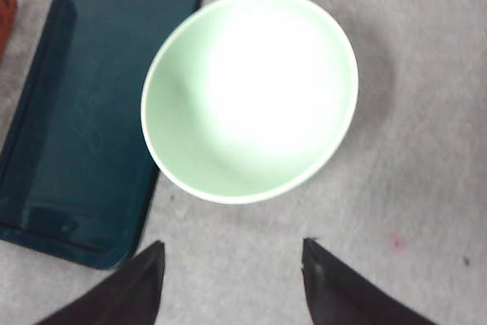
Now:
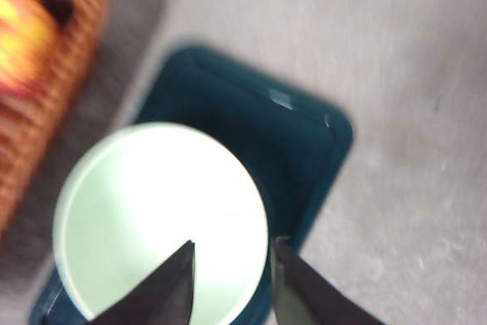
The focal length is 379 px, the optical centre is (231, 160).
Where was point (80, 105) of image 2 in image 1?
[7, 48]
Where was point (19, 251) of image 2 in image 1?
out of view
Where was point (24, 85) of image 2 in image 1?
out of view
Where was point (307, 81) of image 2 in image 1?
out of view
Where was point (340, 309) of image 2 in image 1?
on the gripper
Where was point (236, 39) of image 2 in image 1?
out of view
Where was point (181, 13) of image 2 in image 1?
out of view
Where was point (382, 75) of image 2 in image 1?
out of view
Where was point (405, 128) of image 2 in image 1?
out of view
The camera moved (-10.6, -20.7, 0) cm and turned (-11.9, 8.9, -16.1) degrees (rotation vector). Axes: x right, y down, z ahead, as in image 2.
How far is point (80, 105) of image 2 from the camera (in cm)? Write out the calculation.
In image 1: (7, 48)
Lens distortion: small
Corrected for the turn = (7, 48) rotated by (11.9, -8.9, 16.1) degrees = (-50, -148)
Parallax in y = -148 - 105 = -253 px
Pixels from centre = -148 - 160 = -308 px
Depth = (focal length * move down - pixels from centre * move ahead) / parallax = (379 * (-20.7) - (-308) * 0) / (-253) = (-7845.3 - 0) / (-253) = -7845.3 / (-253) = 31.0 cm
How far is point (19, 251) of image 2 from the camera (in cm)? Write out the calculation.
In image 1: out of view, so can't triangulate
Depth by eye ~ 30.7 cm
